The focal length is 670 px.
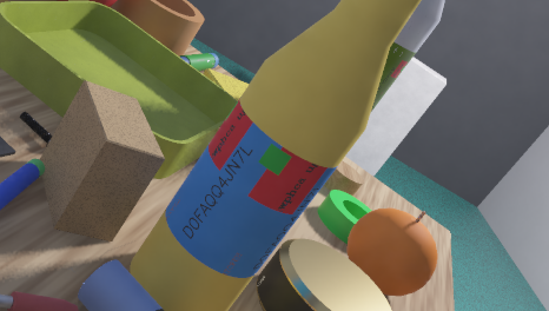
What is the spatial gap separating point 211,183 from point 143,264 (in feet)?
0.212

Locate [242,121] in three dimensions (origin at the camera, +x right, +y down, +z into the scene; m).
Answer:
(-0.016, -0.016, 0.323)

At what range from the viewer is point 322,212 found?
591mm

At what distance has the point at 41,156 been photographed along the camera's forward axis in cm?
39.5

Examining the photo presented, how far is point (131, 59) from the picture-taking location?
0.629m

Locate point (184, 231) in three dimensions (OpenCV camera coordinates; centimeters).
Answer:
(-4.6, 3.9, 33.9)

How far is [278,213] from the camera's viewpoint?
1.087ft

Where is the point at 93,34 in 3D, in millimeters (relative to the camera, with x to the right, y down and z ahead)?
(-175, -117, 624)

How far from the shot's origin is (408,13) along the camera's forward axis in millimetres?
310

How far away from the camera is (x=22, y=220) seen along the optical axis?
0.344 metres

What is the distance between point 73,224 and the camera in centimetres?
35.7

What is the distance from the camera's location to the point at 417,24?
620 millimetres

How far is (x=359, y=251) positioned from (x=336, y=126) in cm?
22.1

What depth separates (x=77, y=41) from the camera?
585 mm
